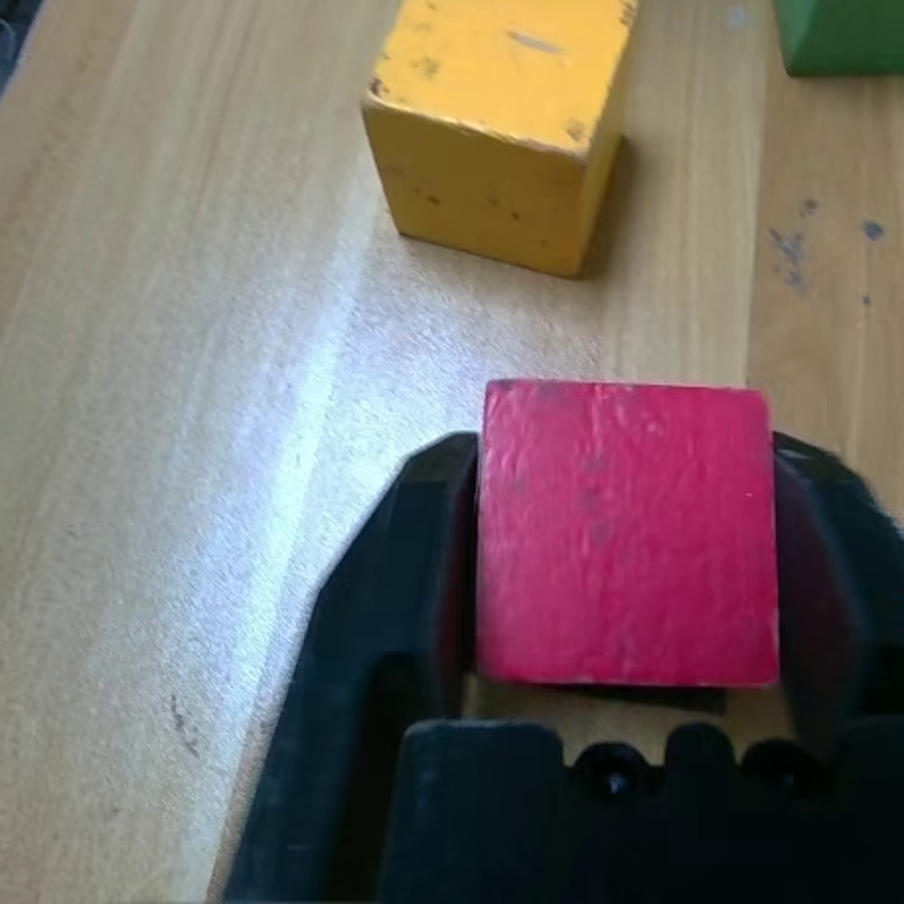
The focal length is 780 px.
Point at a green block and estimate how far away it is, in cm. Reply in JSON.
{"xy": [853, 14], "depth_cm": 15.9}
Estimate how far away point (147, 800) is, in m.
0.126
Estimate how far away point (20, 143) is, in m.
0.168
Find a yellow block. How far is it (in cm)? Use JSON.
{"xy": [494, 99], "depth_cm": 12.8}
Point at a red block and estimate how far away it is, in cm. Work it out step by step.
Location: (626, 494)
Endpoints: (626, 683), (631, 385)
Size in pixels = sqrt((631 - 626)^2 + (683 - 385)^2) = 298 px
True size ≈ 4.0 cm
Distance = focal length * true size / size in pixels = 780 * 4.0 / 298 = 10.5 cm
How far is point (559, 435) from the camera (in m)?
0.107
